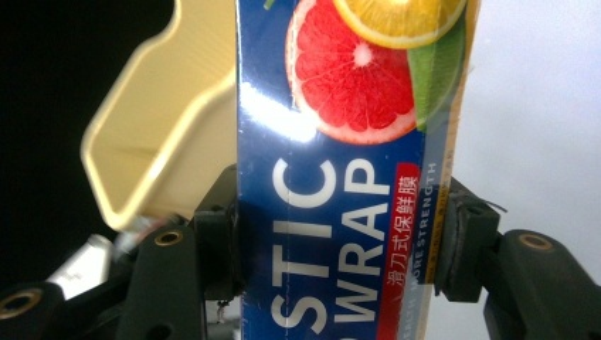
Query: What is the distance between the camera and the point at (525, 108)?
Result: 26 centimeters
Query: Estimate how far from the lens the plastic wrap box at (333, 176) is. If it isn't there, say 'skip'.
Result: 7 centimeters
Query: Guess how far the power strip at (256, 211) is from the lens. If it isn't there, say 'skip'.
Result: skip
